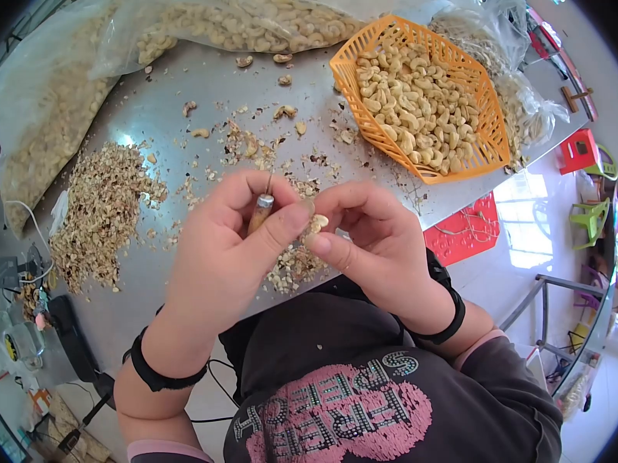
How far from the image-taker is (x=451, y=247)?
49.9 centimetres

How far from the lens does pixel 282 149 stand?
0.845 feet

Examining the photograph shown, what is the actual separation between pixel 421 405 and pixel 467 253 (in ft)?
1.609

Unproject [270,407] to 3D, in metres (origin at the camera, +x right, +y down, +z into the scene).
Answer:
(-0.036, 0.167, 0.179)

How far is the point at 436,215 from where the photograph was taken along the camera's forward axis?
272 mm

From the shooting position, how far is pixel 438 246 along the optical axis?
1.643 feet

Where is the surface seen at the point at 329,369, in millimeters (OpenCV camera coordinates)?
(22, 145, 219)

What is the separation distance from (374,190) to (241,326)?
1.068 feet

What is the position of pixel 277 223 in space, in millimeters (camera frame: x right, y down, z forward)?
(-18, -5, 133)

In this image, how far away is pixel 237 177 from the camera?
131mm

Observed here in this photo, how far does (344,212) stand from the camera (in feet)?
0.578

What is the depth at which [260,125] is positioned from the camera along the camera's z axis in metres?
0.256

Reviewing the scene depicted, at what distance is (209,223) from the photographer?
0.413 feet

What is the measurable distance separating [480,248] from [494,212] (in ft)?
0.370

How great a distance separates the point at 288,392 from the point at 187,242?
17.8cm

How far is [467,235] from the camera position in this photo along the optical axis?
0.502 metres

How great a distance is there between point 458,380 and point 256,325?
285 millimetres
